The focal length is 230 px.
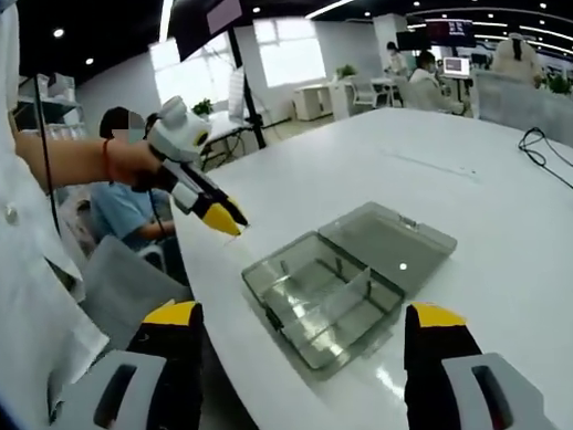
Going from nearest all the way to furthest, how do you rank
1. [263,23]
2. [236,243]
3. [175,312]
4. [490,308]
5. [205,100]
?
[175,312] → [490,308] → [236,243] → [205,100] → [263,23]

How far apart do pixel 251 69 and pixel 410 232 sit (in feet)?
17.065

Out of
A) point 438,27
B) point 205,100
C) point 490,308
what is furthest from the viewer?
point 205,100

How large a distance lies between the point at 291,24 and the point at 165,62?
298.8 cm

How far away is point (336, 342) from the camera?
0.222 metres

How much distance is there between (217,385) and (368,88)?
3.890m

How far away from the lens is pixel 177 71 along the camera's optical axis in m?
3.795

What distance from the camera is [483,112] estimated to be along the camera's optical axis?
1121 millimetres

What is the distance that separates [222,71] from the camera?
13.561 feet

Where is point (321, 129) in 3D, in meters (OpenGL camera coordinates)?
(0.151, 0.377, -0.981)

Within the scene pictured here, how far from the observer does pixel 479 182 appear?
0.372 metres

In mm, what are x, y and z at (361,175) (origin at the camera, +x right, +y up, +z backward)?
(175, 93, -526)

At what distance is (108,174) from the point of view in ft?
0.831

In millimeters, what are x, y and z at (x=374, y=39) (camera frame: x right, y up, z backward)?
(2408, 4997, -4923)

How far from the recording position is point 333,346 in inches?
8.59

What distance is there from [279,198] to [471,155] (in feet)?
1.751

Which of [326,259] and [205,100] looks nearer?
[326,259]

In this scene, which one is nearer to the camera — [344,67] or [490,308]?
[490,308]

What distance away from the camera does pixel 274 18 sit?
394.6 cm

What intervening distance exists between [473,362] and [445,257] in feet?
0.658

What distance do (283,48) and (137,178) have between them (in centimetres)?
553.4

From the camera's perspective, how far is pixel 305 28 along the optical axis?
14.118 feet

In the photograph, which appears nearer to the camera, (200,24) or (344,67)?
(200,24)
